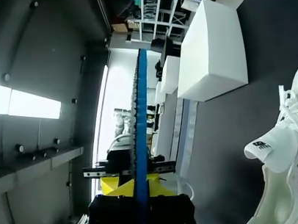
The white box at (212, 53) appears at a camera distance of 385 mm.
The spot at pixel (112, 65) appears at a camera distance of 4907 mm.
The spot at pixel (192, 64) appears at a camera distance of 550 mm.
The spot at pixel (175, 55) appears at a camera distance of 3583 mm.
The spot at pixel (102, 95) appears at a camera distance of 4832 mm.
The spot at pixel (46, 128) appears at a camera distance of 3156 mm.
